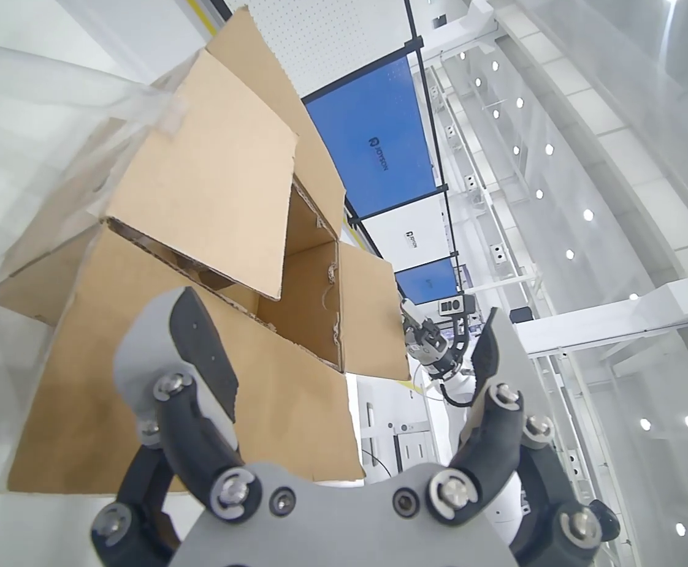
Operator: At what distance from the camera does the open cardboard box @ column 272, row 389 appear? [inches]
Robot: 9.1 inches
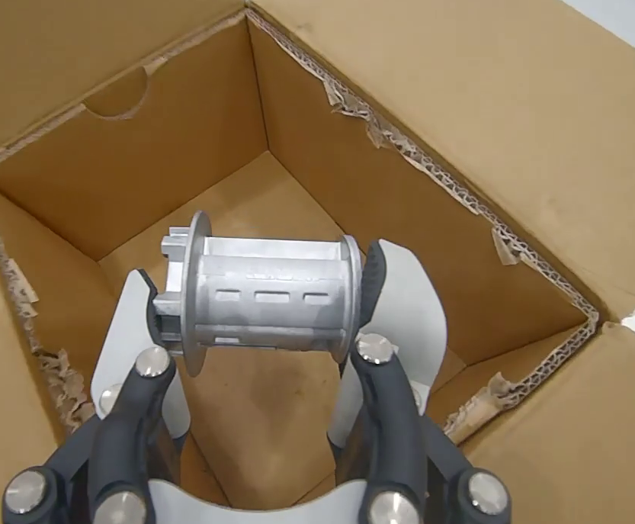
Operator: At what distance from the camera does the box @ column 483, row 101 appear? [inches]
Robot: 8.2 inches
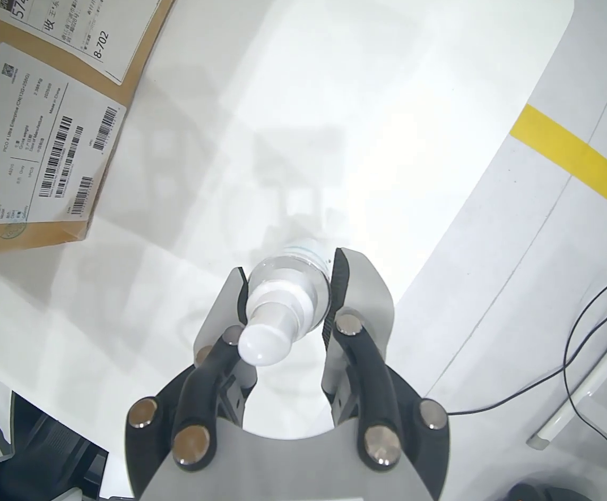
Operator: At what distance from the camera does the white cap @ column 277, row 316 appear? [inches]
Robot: 3.1 inches
